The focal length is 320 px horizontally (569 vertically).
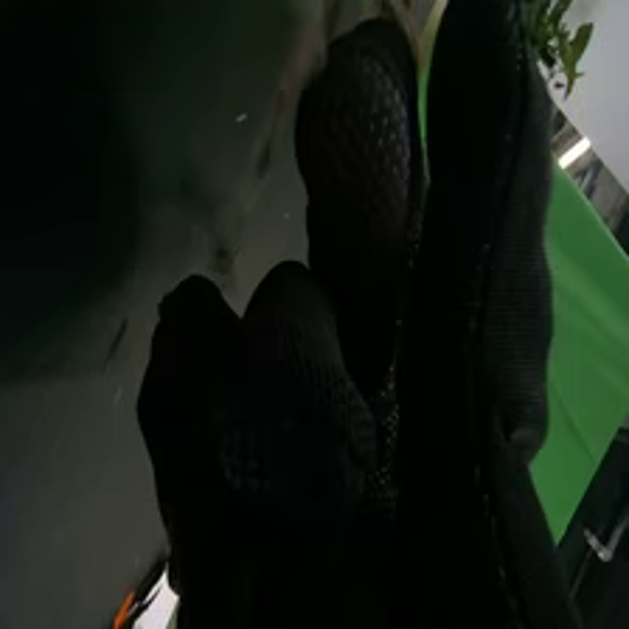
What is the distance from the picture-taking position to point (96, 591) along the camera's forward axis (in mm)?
187

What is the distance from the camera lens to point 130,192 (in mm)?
101

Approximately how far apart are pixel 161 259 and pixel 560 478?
158.4 cm

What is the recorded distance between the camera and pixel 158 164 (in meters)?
0.105

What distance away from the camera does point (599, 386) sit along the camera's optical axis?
118.6 centimetres

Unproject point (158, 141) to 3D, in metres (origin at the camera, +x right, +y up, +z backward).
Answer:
(-0.051, 0.031, -0.101)

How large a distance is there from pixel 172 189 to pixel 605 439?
5.315 feet

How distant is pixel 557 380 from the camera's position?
1223 mm

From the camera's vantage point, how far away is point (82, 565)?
16.5cm

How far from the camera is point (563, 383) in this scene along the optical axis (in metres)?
1.219

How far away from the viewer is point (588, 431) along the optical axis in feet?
3.996

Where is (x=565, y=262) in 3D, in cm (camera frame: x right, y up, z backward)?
(92.4, 10.4, -117.1)

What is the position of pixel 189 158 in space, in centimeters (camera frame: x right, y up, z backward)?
(-4.6, 3.1, -11.3)

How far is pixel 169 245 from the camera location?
123 mm
